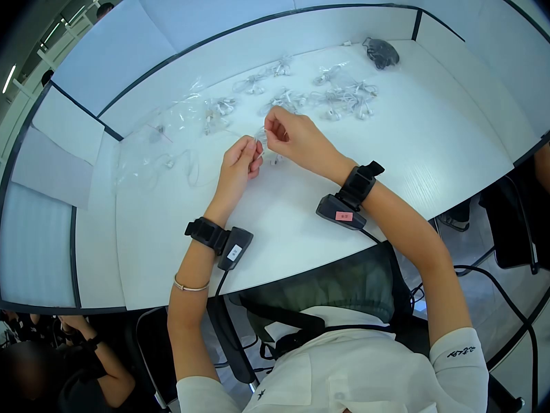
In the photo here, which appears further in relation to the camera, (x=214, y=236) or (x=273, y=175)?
(x=273, y=175)

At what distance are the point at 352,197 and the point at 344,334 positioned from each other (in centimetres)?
22.7

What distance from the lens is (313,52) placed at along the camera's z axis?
0.42 metres

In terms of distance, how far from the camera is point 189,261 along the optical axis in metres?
0.29

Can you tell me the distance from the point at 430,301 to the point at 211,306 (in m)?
0.39

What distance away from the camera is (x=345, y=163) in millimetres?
268

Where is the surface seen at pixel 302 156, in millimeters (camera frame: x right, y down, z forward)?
(37, -68, 280)

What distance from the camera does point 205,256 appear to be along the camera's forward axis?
30.5 cm

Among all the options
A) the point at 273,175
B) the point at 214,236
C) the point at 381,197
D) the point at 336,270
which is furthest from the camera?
the point at 336,270

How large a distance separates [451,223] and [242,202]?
0.89m

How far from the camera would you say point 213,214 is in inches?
11.73

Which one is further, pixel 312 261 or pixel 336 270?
pixel 336 270

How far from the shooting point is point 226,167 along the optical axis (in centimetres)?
29.9

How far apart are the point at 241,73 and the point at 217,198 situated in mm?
340

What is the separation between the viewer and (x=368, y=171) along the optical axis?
257mm

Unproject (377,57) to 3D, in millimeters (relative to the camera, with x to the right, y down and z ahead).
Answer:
(236, -352, 363)

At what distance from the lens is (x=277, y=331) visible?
14.99 inches

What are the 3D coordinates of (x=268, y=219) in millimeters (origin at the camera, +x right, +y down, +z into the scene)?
(-11, 21, 336)

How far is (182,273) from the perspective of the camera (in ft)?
0.93

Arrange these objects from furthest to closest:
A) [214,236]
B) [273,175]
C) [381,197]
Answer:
[273,175]
[214,236]
[381,197]

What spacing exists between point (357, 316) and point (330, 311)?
0.05 meters

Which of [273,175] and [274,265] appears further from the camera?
[273,175]

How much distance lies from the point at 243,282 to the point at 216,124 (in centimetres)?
31.4
